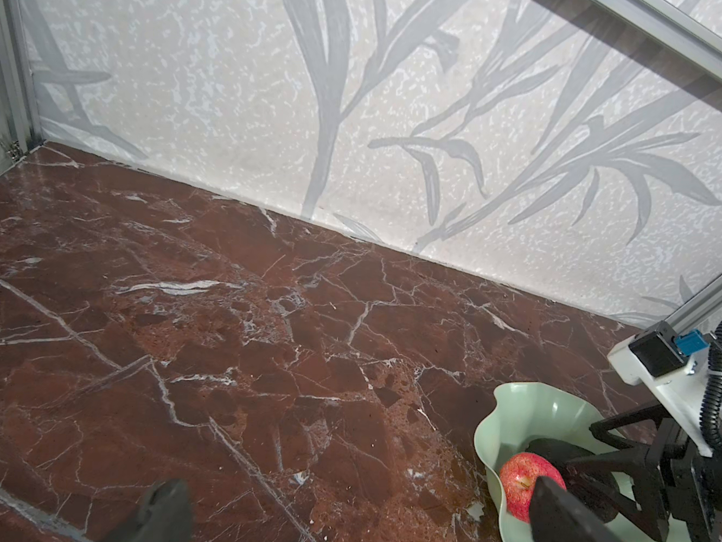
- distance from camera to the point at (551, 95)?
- about 52.2 cm
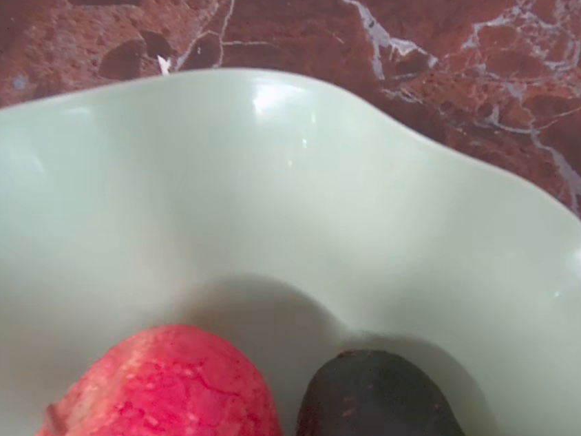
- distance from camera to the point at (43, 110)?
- about 11.7 cm
